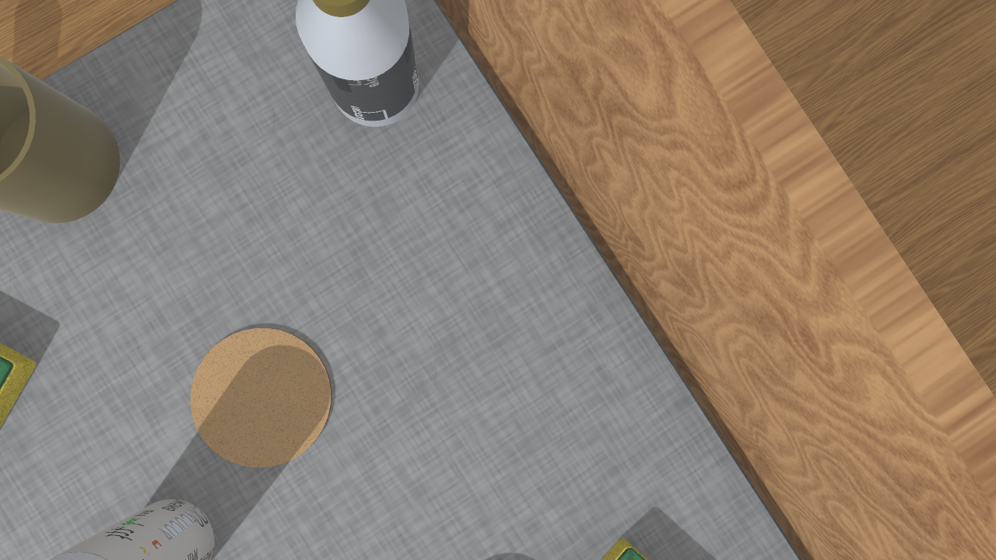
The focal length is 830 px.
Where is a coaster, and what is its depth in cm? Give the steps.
Location: (261, 397)
Opposite edges: (191, 397), (331, 397)
Size in the image = 331 - 191 = 140 px
True size ≈ 8.7 cm
Distance = focal length · true size / size in the image = 830 · 8.7 / 140 = 51.6 cm
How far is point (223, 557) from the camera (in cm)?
51.3
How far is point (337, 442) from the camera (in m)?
0.521
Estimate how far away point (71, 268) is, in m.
0.521
